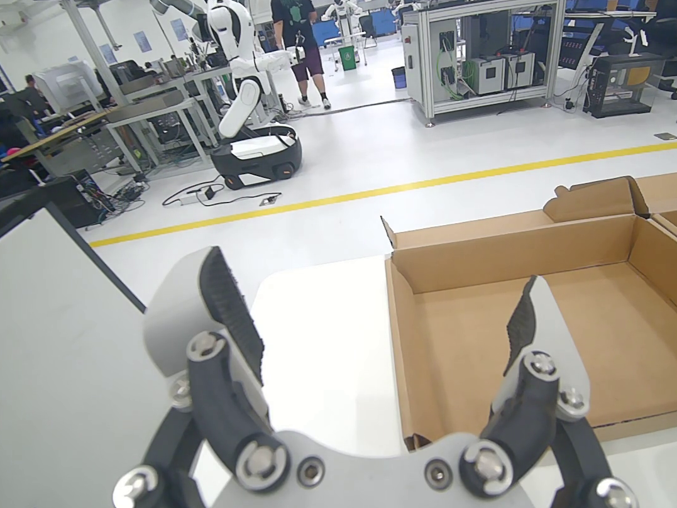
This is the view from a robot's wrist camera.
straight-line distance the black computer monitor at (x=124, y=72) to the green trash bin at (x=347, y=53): 3.741 m.
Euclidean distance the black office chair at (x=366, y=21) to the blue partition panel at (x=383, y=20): 0.343 m.
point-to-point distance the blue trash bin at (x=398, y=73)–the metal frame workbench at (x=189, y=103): 2.609 m.
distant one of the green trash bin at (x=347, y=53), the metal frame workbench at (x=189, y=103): The green trash bin.
